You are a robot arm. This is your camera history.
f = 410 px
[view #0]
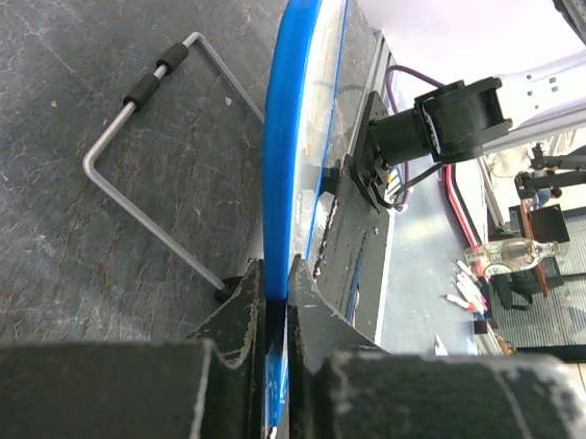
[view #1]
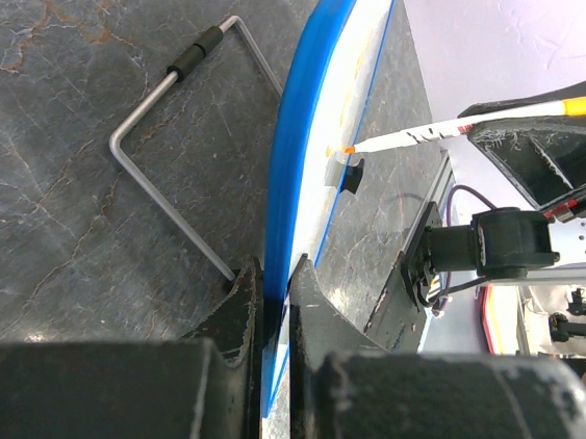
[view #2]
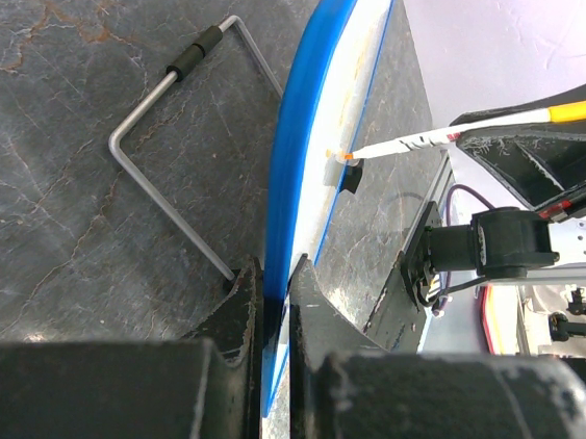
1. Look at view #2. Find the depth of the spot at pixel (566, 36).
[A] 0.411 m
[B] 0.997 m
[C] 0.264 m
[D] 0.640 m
D
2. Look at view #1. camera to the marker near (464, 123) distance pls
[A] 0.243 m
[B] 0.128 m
A
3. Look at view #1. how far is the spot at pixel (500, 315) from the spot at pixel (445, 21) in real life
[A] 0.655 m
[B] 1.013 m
A
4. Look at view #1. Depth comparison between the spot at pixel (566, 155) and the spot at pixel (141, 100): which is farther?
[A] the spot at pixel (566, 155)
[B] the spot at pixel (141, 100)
A
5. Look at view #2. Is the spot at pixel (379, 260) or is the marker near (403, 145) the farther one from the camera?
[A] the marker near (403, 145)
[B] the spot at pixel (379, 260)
B
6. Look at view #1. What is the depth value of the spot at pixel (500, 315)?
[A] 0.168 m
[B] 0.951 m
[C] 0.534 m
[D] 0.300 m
B
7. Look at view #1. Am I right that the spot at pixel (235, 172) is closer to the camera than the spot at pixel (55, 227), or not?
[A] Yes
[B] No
B
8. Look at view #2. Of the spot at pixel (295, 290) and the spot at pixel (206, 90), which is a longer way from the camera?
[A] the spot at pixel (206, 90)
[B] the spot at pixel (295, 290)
A
